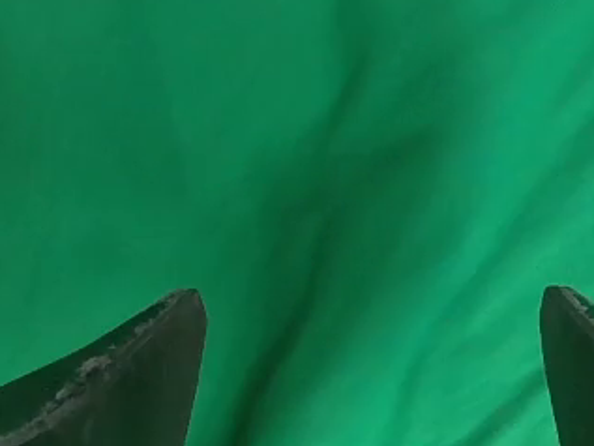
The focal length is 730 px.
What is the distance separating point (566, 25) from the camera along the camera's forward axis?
0.192m

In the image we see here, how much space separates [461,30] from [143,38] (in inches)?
3.14

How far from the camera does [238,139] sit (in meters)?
0.184

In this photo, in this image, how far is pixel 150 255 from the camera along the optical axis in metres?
0.188

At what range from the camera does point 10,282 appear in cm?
18.4

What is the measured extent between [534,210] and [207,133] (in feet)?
0.311

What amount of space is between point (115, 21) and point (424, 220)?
93mm

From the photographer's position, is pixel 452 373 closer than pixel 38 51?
No

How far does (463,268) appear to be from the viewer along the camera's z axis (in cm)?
20.5

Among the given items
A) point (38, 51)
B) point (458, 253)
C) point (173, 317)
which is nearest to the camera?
point (173, 317)

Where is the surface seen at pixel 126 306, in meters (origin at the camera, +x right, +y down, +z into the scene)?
(-0.043, 0.021, 0.190)

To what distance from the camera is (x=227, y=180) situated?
18.6 cm

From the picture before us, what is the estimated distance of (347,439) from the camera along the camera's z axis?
8.36 inches

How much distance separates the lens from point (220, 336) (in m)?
0.197

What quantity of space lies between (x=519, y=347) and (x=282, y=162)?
93 mm

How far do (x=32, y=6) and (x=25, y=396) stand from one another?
0.343 feet

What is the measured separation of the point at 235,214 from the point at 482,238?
70 mm

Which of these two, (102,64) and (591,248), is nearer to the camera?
(102,64)

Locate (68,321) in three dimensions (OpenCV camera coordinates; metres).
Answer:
(-0.057, 0.024, 0.189)

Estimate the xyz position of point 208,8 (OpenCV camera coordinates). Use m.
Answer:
(-0.021, -0.051, 0.174)

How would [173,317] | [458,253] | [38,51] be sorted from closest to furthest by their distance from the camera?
[173,317]
[38,51]
[458,253]

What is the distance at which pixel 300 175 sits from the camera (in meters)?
0.189

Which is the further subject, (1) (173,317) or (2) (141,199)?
(2) (141,199)
